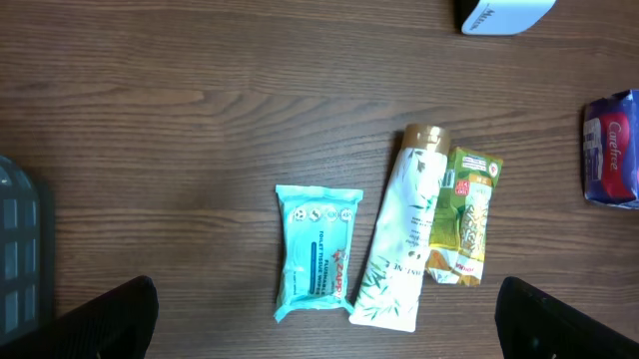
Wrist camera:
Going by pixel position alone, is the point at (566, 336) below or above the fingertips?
below

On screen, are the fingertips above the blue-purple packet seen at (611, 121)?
no

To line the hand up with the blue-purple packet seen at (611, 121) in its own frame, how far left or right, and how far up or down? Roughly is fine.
right by 13 inches, down by 1 inch

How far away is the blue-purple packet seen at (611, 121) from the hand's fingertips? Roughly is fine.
17 inches

